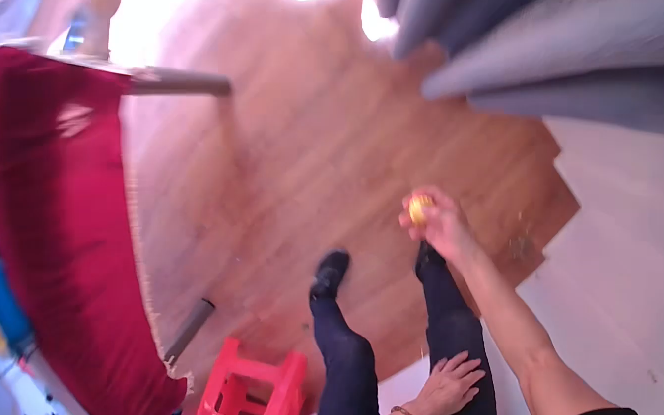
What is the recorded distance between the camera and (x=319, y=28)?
79.1cm

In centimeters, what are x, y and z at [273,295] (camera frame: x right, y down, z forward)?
(-22.9, 34.5, 114.2)

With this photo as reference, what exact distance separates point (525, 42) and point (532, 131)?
675 mm

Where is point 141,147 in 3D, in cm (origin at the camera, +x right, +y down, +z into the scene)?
(-71.4, -19.1, 95.7)

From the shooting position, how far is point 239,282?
1130 millimetres

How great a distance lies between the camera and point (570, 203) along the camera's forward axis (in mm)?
785

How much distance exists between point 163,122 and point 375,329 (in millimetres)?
1063

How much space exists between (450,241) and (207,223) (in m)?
0.870

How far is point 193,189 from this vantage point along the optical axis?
995 mm

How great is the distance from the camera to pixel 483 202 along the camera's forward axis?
888mm

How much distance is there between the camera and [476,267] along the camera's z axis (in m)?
0.413

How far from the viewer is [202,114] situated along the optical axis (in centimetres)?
90.1

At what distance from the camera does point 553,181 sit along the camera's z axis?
77.5cm

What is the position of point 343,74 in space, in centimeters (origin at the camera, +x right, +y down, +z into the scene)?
(2.9, -38.0, 82.1)

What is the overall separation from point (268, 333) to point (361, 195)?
0.729m

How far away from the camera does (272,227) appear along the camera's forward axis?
1012 millimetres
